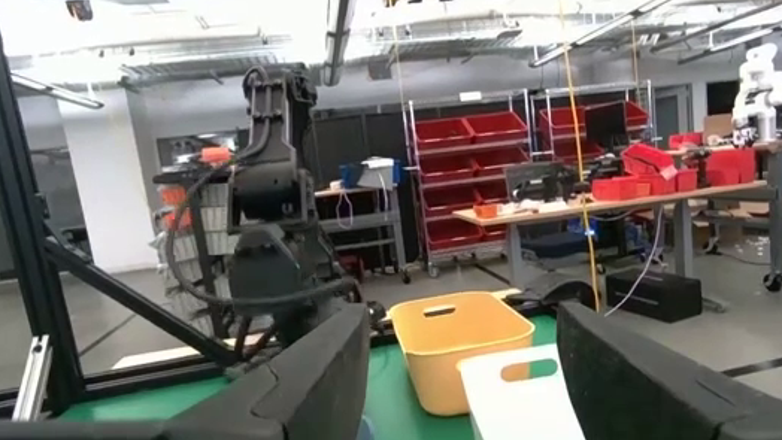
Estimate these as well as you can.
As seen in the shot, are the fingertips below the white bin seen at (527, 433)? no
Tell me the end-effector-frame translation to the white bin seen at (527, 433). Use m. 0.085 to the right, then 0.240 down, then 0.230 forward
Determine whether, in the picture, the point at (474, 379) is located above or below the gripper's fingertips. below
